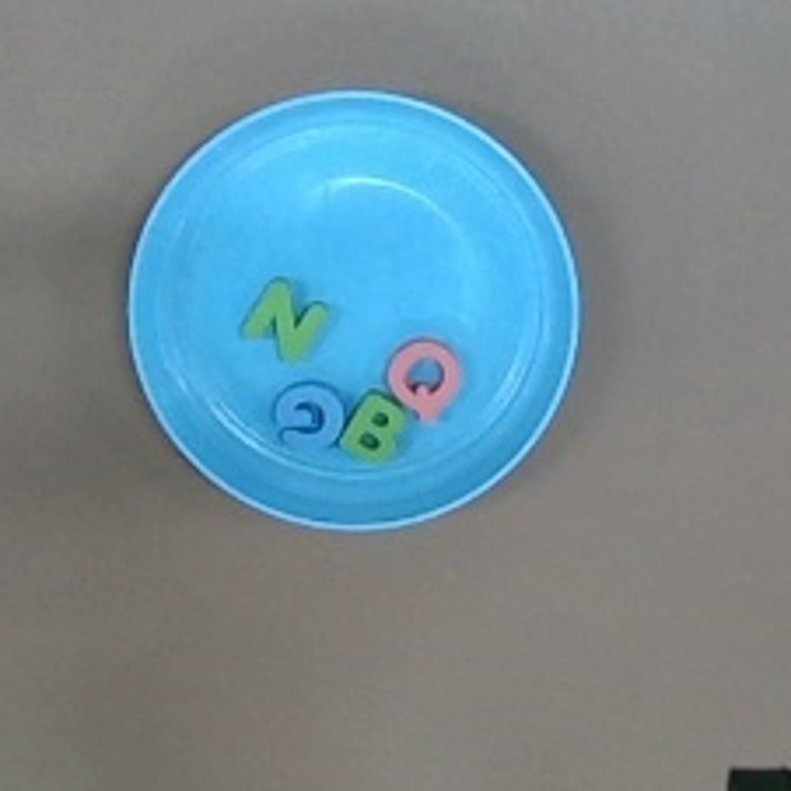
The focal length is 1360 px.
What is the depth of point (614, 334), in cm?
62.3
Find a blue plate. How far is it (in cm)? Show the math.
Pixel: (358, 187)
Edges: (127, 311), (579, 311)
Size in pixels = 579 - 127 = 452 px
Real size ≈ 19.9 cm
Depth = focal length × real size / size in pixels = 1360 × 19.9 / 452 = 59.9 cm
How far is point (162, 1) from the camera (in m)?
0.59
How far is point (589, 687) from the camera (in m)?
0.66
